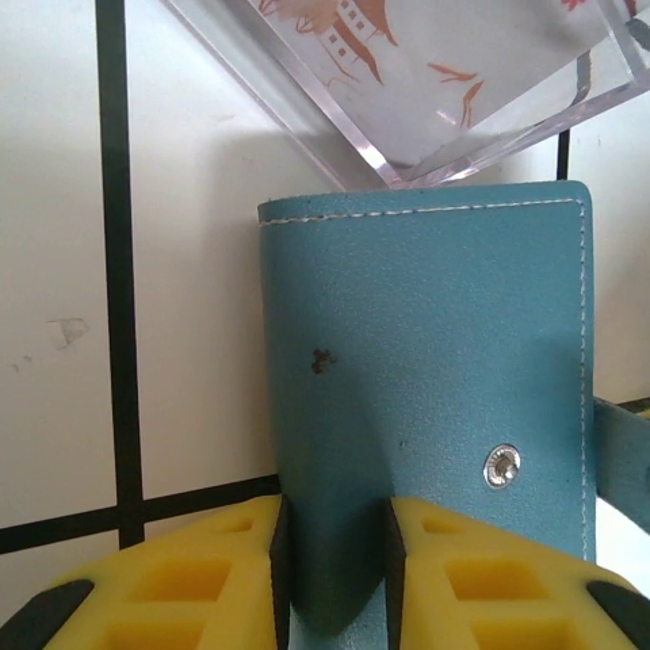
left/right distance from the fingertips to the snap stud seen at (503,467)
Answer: 3.1 cm to the right
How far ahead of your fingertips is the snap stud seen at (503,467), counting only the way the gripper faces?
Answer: about 0.9 cm
